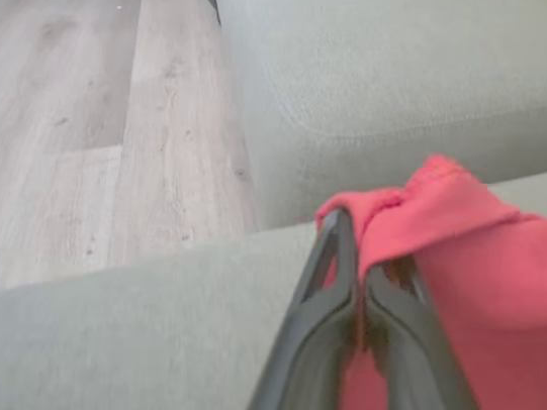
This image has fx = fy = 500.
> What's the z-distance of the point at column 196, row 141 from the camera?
Estimated at 1.162 m.
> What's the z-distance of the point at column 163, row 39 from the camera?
Estimated at 1.634 m.
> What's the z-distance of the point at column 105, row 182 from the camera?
Estimated at 1.075 m.
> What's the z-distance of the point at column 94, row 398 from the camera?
Estimated at 0.276 m.
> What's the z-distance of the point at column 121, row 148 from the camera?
Estimated at 1.165 m.
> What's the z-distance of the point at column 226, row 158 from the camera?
Estimated at 1.109 m.
